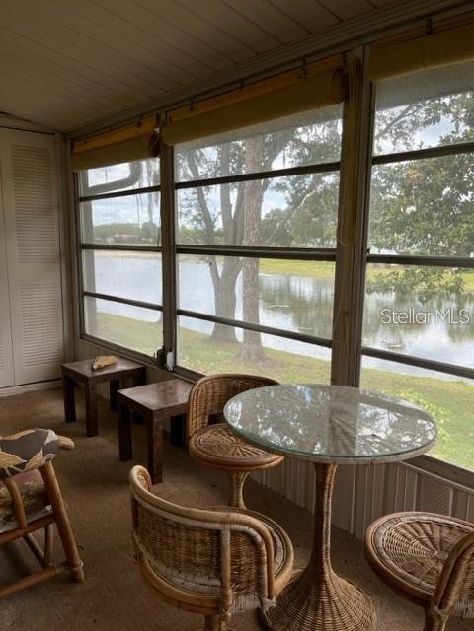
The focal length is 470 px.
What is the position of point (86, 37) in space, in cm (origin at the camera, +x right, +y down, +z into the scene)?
(-85, -157, 264)

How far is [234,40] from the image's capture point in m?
2.44

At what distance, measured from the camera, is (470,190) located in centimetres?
186

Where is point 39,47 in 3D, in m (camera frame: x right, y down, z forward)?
(-1.19, -1.63, 2.83)

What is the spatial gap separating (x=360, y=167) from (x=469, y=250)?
0.63 meters

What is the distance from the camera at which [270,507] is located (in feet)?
8.42

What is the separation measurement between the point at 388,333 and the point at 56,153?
3726 mm

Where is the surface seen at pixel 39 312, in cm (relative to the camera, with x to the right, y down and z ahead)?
(-192, -3, 454)

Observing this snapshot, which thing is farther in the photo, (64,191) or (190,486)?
(64,191)

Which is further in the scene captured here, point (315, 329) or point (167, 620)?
point (315, 329)

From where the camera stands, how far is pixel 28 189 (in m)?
4.33

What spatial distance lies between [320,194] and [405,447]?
1.45 m

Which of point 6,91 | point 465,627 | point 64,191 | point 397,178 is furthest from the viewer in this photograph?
point 64,191

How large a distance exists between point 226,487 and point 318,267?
1.41 metres

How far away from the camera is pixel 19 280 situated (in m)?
4.36

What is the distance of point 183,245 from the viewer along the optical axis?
336 centimetres

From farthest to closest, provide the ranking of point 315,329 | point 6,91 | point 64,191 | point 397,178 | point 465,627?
point 64,191, point 6,91, point 315,329, point 397,178, point 465,627

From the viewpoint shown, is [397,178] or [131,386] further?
[131,386]

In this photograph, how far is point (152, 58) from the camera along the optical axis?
277 centimetres

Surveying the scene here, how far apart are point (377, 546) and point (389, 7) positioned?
2088 millimetres

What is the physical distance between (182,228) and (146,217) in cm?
50

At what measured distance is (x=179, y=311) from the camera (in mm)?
3463

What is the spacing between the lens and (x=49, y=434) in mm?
1821
